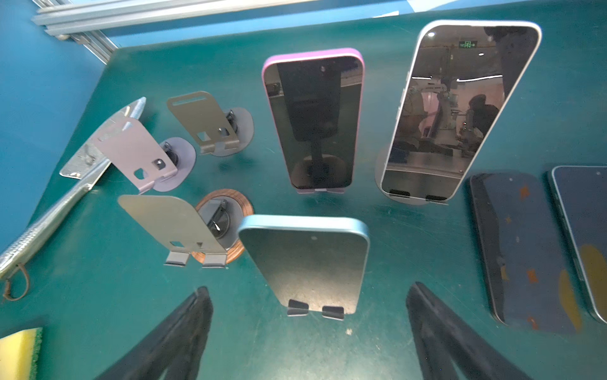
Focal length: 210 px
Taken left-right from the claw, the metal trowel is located 34 centimetres to the left.
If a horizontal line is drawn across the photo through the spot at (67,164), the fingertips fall below it.
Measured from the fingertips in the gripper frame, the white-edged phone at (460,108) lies 12 centimetres to the right, 6 centimetres up and 11 centimetres forward.
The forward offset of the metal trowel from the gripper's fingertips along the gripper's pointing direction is 24 centimetres.
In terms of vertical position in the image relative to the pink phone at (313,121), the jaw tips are further down.
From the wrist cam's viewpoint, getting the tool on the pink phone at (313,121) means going up.
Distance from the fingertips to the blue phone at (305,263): 4 centimetres.
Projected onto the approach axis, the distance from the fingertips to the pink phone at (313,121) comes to 12 centimetres.
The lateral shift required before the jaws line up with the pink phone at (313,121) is 1 centimetre to the right.
